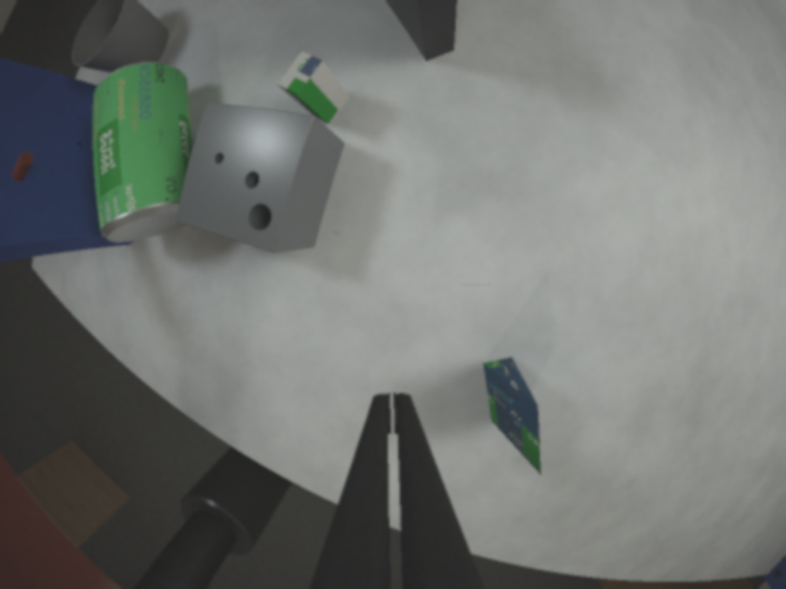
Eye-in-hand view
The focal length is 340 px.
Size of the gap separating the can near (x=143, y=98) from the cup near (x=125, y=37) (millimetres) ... 40
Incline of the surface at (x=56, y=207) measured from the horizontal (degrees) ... 90
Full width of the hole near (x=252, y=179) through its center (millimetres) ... 9
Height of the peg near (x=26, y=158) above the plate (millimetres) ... 17
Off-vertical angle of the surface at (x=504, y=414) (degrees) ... 16
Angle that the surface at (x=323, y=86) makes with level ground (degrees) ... 90
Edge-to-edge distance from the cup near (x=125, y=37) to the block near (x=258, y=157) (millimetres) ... 134
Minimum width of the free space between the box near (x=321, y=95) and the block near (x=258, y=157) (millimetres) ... 9
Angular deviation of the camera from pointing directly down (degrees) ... 13
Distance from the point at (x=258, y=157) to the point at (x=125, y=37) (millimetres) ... 187
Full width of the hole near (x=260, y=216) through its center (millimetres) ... 13
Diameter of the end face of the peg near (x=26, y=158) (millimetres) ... 11
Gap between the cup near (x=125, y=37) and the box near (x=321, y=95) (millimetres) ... 170
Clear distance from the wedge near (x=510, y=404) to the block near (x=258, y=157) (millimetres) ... 129
